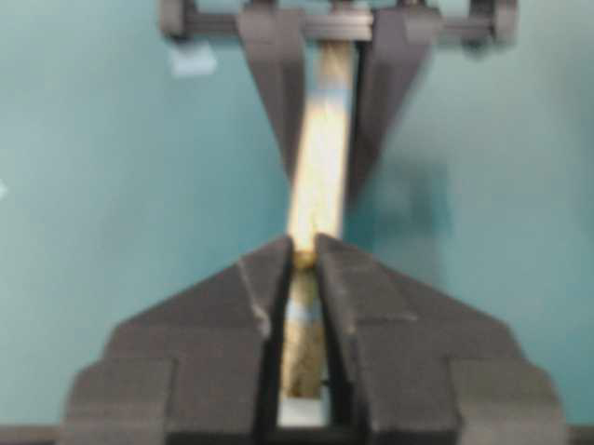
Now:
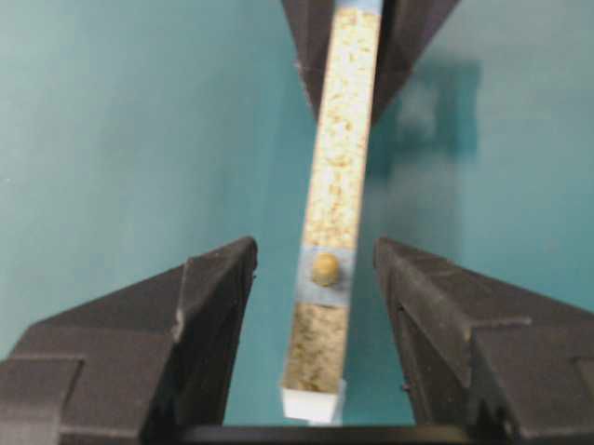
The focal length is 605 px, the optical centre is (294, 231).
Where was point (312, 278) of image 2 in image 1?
moved
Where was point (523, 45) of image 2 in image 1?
[510, 74]
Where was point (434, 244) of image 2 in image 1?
[433, 243]
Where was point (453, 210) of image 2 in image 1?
[451, 213]
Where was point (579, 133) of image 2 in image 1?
[573, 142]
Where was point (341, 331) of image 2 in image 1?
moved
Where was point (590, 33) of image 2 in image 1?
[575, 61]
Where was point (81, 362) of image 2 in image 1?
on the gripper
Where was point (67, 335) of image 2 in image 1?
on the gripper
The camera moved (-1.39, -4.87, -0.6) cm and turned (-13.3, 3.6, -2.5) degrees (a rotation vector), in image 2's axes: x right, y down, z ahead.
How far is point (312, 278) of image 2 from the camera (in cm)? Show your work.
Match in image 1: it moved, so can't triangulate
Depth ≈ 15.7 cm
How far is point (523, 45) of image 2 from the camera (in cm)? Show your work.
Match in image 1: (510, 74)
Lens distortion: small
Corrected for the turn = (510, 74) rotated by (13.3, -3.6, 2.5) degrees = (496, -73)
Parallax in y = -73 - 45 = -118 px
Pixels from centre = -73 - 231 = -304 px
Depth = (focal length * move down - pixels from centre * move ahead) / parallax = (605 * (-4.87) - (-304) * (-0.6)) / (-118) = (-2946.35 - 182.4) / (-118) = -3128.75 / (-118) = 26.5 cm
